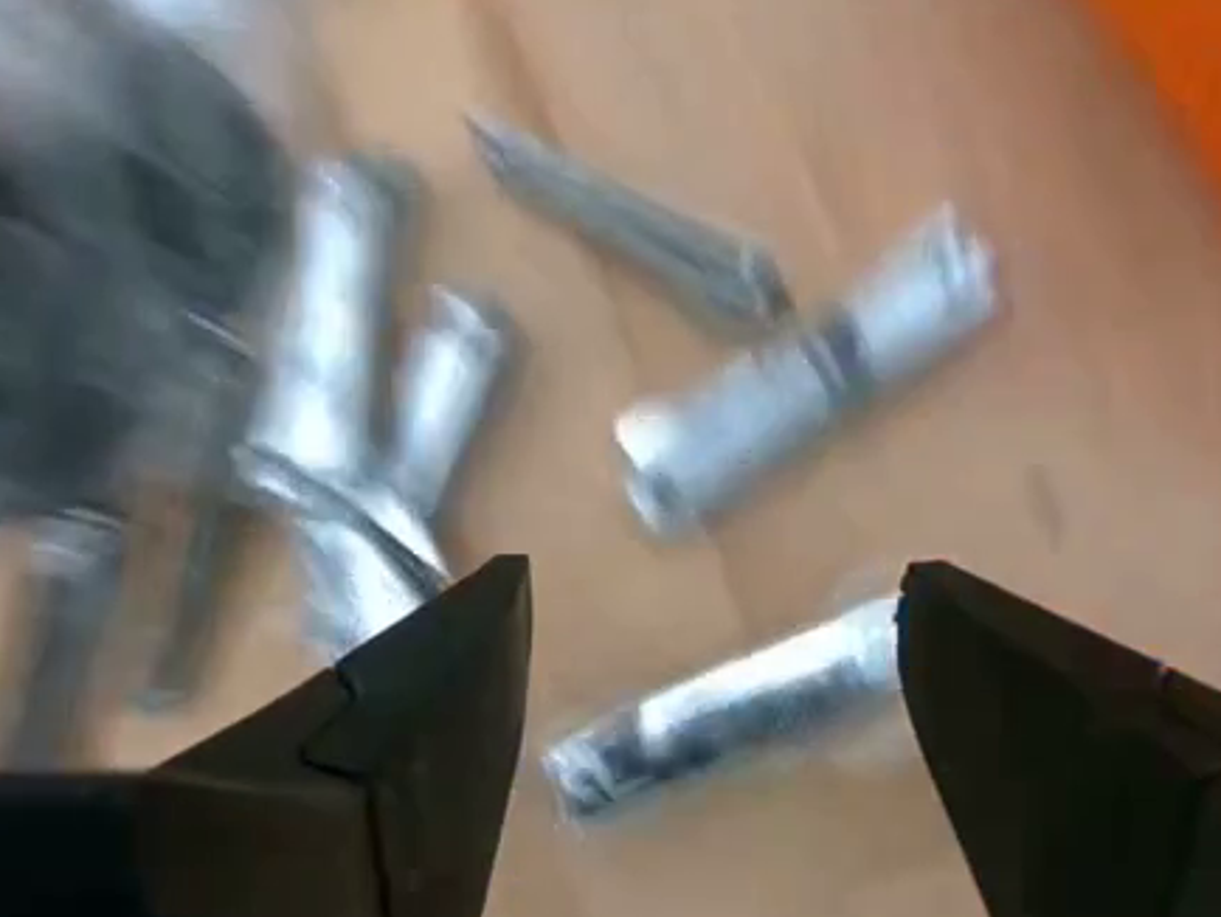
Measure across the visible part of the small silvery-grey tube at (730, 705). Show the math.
Physical span ≈ 1.6 cm
Opposite edges: (715, 668), (750, 751)
Apparent span = √((750 − 715)² + (751 − 668)²) = 90 px
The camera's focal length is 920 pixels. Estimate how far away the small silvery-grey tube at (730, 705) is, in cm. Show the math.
Depth = focal length × physical span / apparent span = 920 × 1.6 / 90 = 16.4 cm
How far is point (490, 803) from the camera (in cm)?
8.6
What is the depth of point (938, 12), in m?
0.183
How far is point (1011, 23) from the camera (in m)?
0.179
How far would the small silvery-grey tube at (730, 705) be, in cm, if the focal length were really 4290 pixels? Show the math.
Depth = focal length × physical span / apparent span = 4290 × 1.6 / 90 = 76.3 cm
